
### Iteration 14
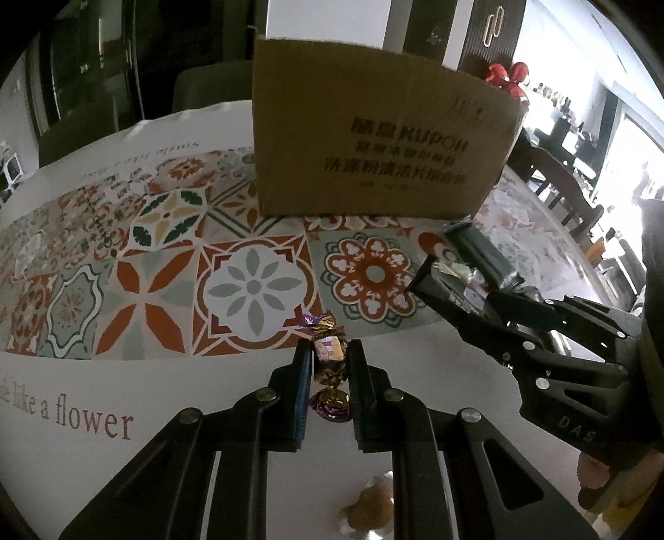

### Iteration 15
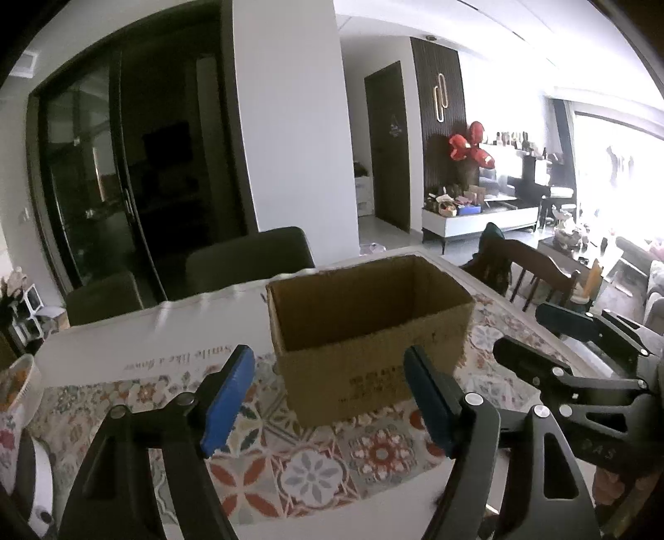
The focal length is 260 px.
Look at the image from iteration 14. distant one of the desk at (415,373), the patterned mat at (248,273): The patterned mat
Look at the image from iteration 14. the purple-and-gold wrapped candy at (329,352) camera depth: 111 millimetres
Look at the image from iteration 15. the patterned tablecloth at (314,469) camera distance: 247 millimetres
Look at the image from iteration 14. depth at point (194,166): 269 millimetres
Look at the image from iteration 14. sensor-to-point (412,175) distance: 194 millimetres
